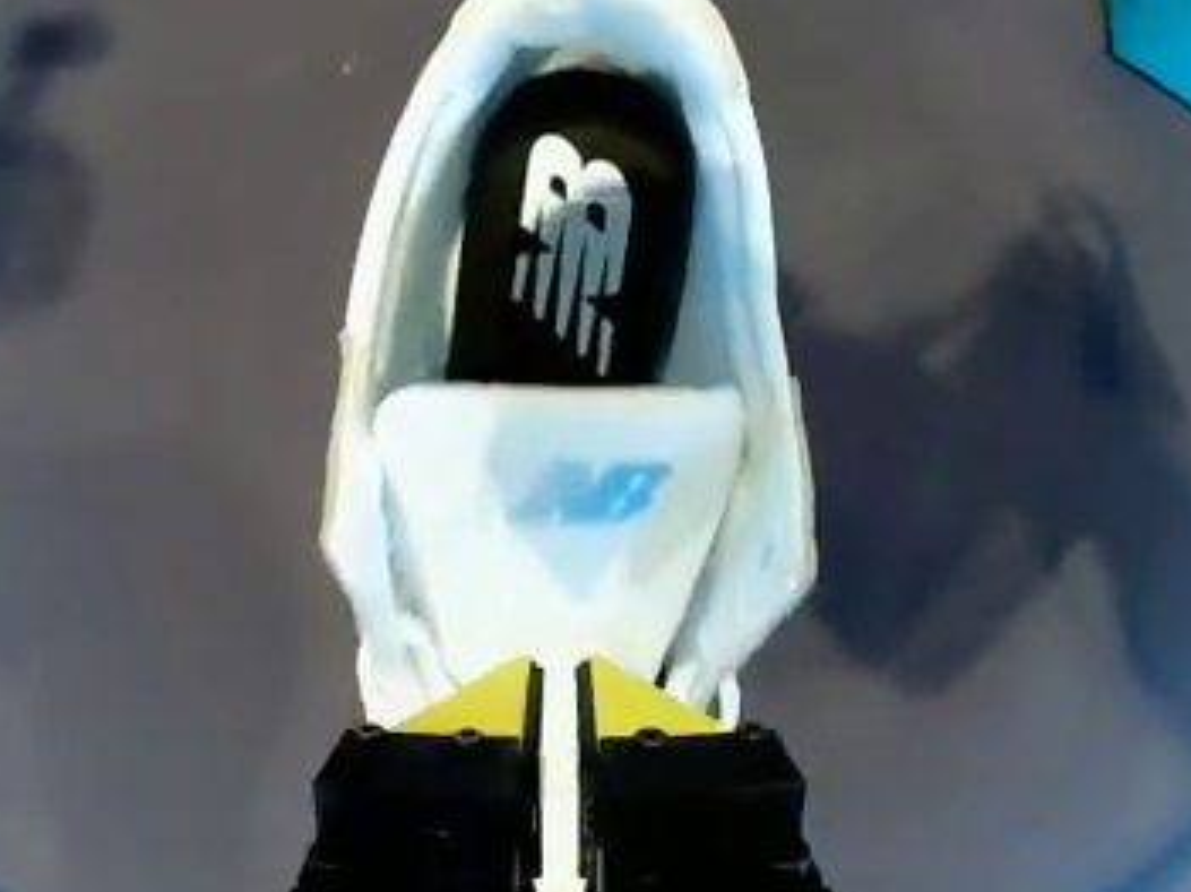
Edge to edge, the tongue spans 5.5 centimeters.
Between the tongue at (558, 510) and the black insole at (578, 208), the distance is 8.8 centimeters.
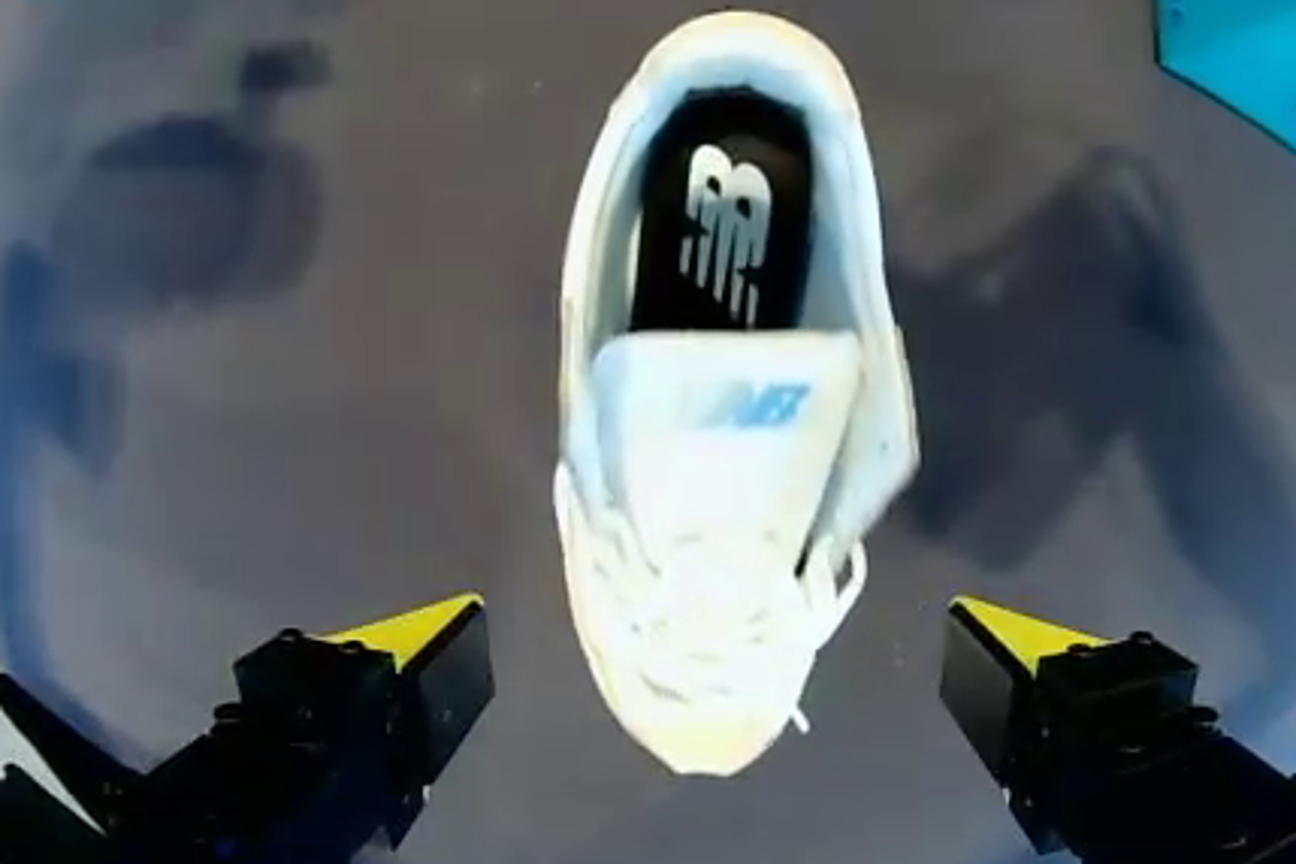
Between the black insole at (726, 170) and the tongue at (726, 421), the distance is 9.3 centimeters.
